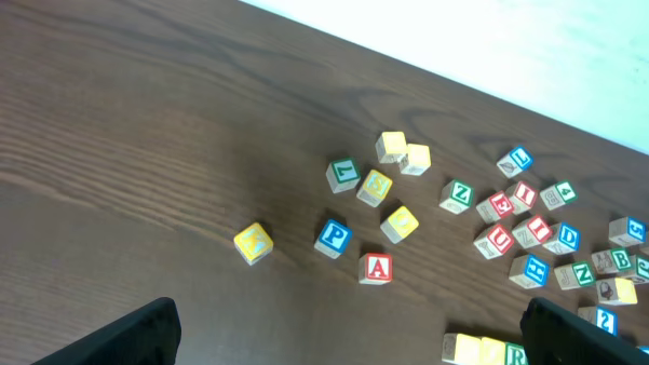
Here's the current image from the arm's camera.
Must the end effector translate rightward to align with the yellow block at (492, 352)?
Yes.
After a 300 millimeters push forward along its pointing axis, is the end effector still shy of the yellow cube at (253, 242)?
No.
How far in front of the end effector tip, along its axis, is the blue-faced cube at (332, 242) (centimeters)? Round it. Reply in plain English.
In the pointing direction, the distance still to close between the jaws and the blue-faced cube at (332, 242) is 25 centimeters.
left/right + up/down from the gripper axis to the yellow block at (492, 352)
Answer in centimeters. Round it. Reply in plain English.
To center the yellow block at (492, 352) on the tool axis, the gripper moves 16 centimeters right and 25 centimeters down.
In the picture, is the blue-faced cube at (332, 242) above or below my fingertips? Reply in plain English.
The blue-faced cube at (332, 242) appears above the fingertips in the picture.
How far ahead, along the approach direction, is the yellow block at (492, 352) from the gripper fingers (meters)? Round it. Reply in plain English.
Counting only the direction the gripper points, the yellow block at (492, 352) is ahead of the jaw tips by 0.20 meters.
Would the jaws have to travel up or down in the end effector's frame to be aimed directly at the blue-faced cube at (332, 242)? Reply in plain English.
To aim directly at the blue-faced cube at (332, 242), the end effector must shift, in its own frame, down.
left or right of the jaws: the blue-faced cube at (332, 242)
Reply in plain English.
To grasp the blue-faced cube at (332, 242), the jaws have to slide left.
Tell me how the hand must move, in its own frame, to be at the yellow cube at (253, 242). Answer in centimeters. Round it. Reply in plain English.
Measured from the fingertips in the tool frame, the yellow cube at (253, 242) lies 10 centimeters left, 13 centimeters down and 23 centimeters forward.
